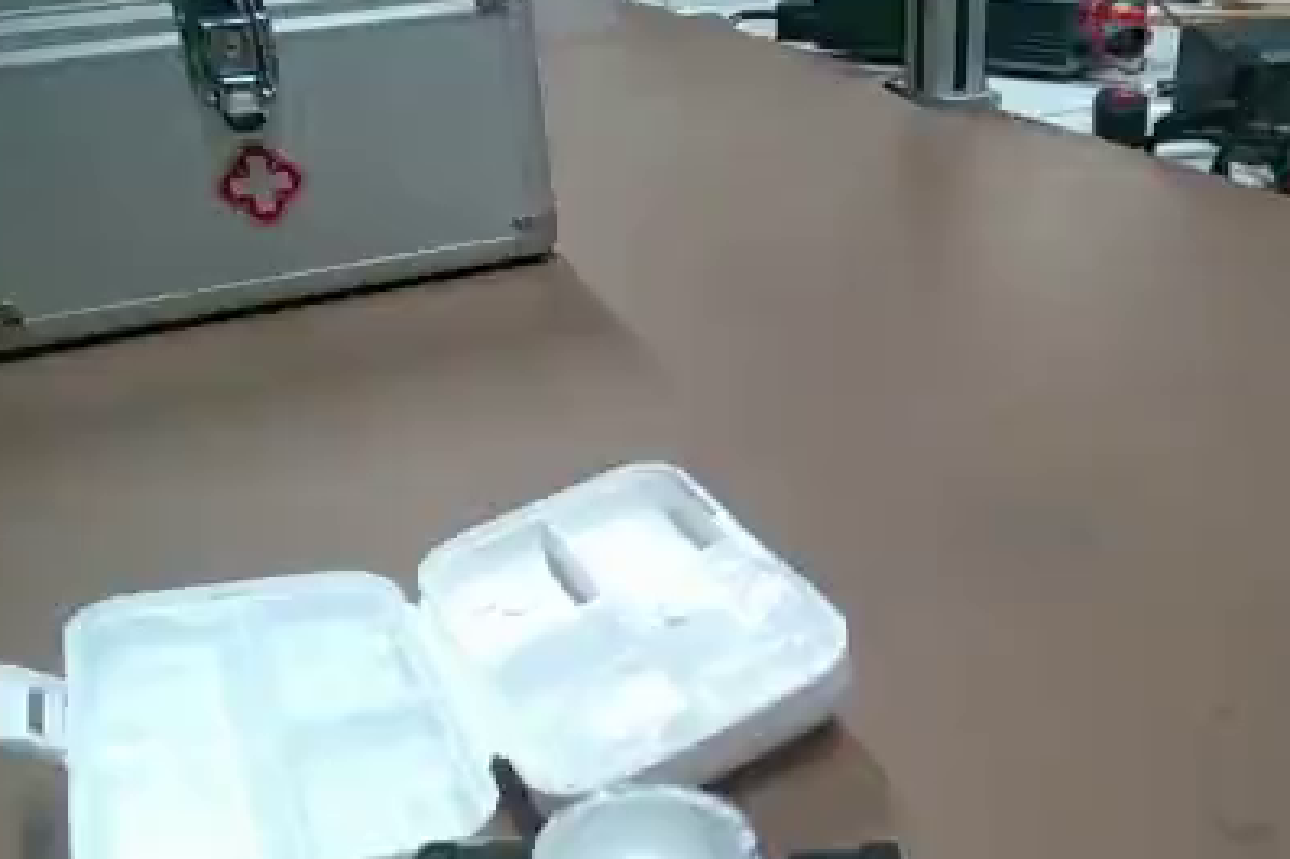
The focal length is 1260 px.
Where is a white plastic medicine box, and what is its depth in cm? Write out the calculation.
Pixel: (264, 740)
Endpoints: (71, 798), (831, 604)
Size in the image = √((831 - 71)² + (798 - 604)²) = 784 px
Physical size ≈ 15.2 cm
Depth = focal length · physical size / size in the image = 1260 · 15.2 / 784 = 24.4 cm
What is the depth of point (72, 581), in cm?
35.1
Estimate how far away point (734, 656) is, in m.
0.27
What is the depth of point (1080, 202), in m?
0.62
